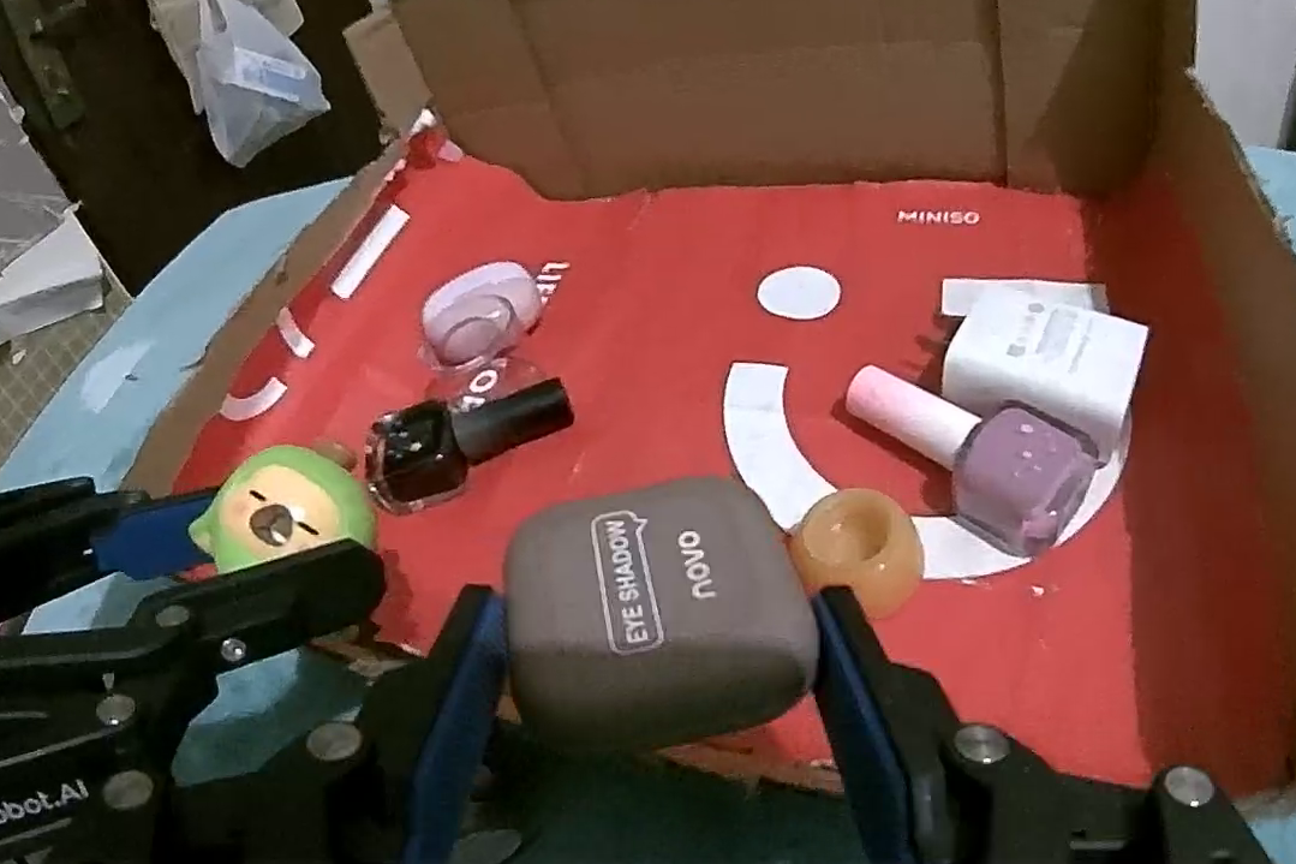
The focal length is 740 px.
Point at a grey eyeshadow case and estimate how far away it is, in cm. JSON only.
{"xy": [655, 609], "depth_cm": 11.0}
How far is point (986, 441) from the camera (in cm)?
19.2
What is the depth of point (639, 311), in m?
0.300
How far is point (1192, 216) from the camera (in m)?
0.204
